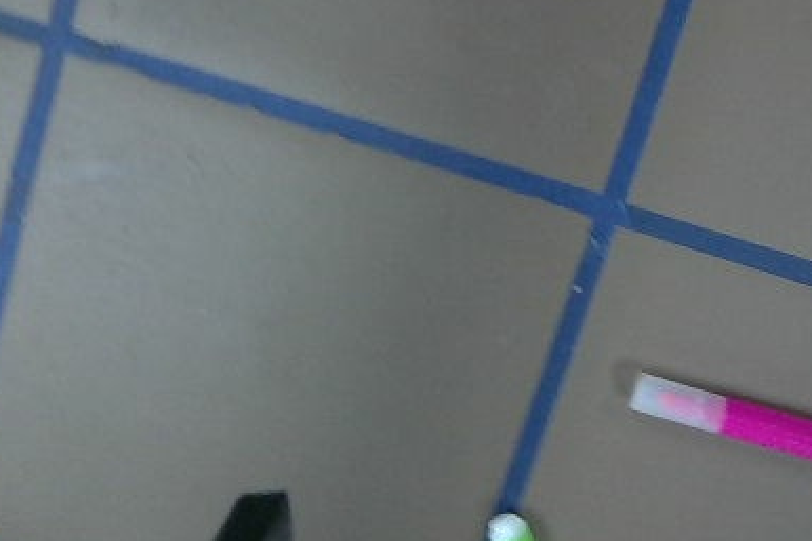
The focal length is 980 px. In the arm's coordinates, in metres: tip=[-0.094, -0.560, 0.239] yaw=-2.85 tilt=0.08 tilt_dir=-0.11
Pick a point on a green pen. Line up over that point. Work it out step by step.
Green pen: pixel (510, 535)
Going straight down, the gripper lands at: (587, 252)
Offset right in the picture ≈ -0.034 m
Offset up in the picture ≈ -0.116 m
Picture right, in the arm's axes = (cos(yaw), sin(yaw)) = (cos(-2.85), sin(-2.85)) = (-0.958, -0.287)
Picture up, in the arm's axes = (-sin(yaw), cos(yaw)) = (0.287, -0.958)
Move = offset right × picture right + offset up × picture up = -0.034 × (-0.958, -0.287) + (-0.116) × (0.287, -0.958) = (-0.001, 0.121) m
Goal = tip + move = (-0.094, -0.560) + (-0.001, 0.121) = (-0.095, -0.439) m
Distance to move = √((-0.001)² + 0.121²) = 0.121 m
Lined up already (within 0.02 m)? 0.121 ≥ 0.02, so no
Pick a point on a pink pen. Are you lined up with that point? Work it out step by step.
Pink pen: pixel (752, 422)
Going straight down, the gripper lands at: (587, 252)
Offset right in the picture ≈ 0.064 m
Offset up in the picture ≈ -0.068 m
Picture right, in the arm's axes = (cos(yaw), sin(yaw)) = (cos(-2.85), sin(-2.85)) = (-0.958, -0.287)
Picture up, in the arm's axes = (-sin(yaw), cos(yaw)) = (0.287, -0.958)
Move = offset right × picture right + offset up × picture up = 0.064 × (-0.958, -0.287) + (-0.068) × (0.287, -0.958) = (-0.081, 0.047) m
Goal = tip + move = (-0.094, -0.560) + (-0.081, 0.047) = (-0.175, -0.513) m
Distance to move = √((-0.081)² + 0.047²) = 0.094 m
Lined up (within 0.02 m)? 0.094 ≥ 0.02, so no
